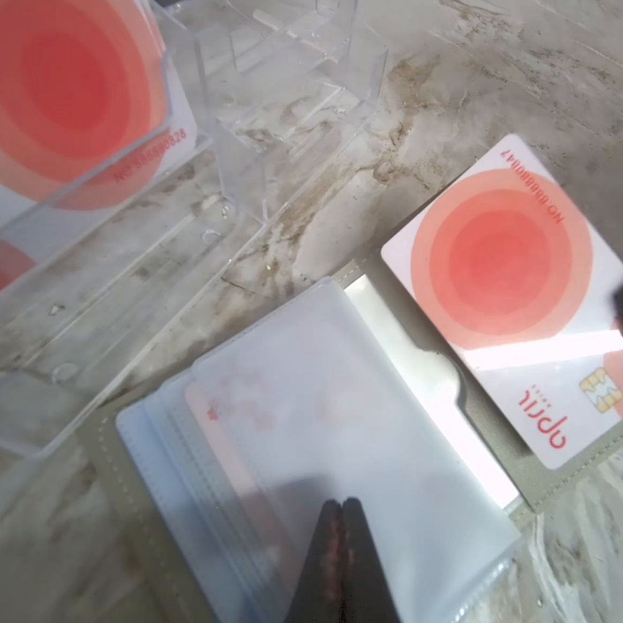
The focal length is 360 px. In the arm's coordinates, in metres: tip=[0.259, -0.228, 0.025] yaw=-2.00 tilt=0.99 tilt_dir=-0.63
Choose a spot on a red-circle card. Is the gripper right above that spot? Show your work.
Red-circle card: pixel (501, 259)
Where the gripper would land: (325, 518)
Offset right in the picture ≈ 0.043 m
Offset up in the picture ≈ 0.067 m
Picture right, in the arm's axes = (cos(yaw), sin(yaw)) = (cos(-2.00), sin(-2.00)) = (-0.416, -0.909)
Picture up, in the arm's axes = (-sin(yaw), cos(yaw)) = (0.909, -0.416)
Move = offset right × picture right + offset up × picture up = 0.043 × (-0.416, -0.909) + 0.067 × (0.909, -0.416) = (0.043, -0.067) m
Goal = tip + move = (0.259, -0.228) + (0.043, -0.067) = (0.302, -0.295) m
Distance to move = √(0.043² + (-0.067)²) = 0.080 m
Lined up (within 0.02 m)? 0.080 ≥ 0.02, so no
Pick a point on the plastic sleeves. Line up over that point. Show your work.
Plastic sleeves: pixel (334, 403)
Where the gripper would land: (325, 518)
Offset right in the picture ≈ -0.002 m
Offset up in the picture ≈ 0.029 m
Picture right, in the arm's axes = (cos(yaw), sin(yaw)) = (cos(-2.00), sin(-2.00)) = (-0.416, -0.909)
Picture up, in the arm's axes = (-sin(yaw), cos(yaw)) = (0.909, -0.416)
Move = offset right × picture right + offset up × picture up = -0.002 × (-0.416, -0.909) + 0.029 × (0.909, -0.416) = (0.027, -0.010) m
Goal = tip + move = (0.259, -0.228) + (0.027, -0.010) = (0.286, -0.238) m
Distance to move = √(0.027² + (-0.010)²) = 0.029 m
Lined up to begin with (within 0.02 m)? 0.029 ≥ 0.02, so no
